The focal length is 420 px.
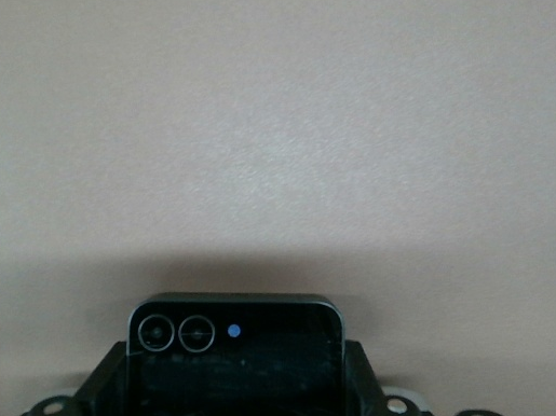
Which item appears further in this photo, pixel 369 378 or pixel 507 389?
pixel 507 389

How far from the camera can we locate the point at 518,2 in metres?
0.159

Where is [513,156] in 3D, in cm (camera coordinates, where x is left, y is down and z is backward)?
(-8.7, -1.9, -15.7)

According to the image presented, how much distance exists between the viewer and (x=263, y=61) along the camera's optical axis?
0.509ft

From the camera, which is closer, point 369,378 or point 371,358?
point 369,378

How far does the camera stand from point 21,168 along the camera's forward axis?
151mm

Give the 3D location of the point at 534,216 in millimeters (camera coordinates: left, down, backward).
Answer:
(-95, 3, -157)

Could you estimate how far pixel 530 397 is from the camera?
0.155 metres

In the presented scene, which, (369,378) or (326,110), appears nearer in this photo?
(369,378)

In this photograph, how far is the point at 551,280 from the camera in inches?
6.15

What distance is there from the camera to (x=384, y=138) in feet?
0.512

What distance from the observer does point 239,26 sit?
0.509 feet

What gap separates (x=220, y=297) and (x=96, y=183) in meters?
0.063

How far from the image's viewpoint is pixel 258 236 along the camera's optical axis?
6.05 inches

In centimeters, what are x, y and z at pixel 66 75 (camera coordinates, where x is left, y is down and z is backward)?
(8.0, -5.0, -15.3)

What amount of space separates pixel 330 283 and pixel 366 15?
101 millimetres

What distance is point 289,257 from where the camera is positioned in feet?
0.504

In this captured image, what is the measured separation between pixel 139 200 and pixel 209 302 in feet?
0.153

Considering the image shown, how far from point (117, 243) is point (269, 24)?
0.099 metres

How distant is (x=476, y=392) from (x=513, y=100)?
0.356 ft

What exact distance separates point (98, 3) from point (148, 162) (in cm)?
6.4
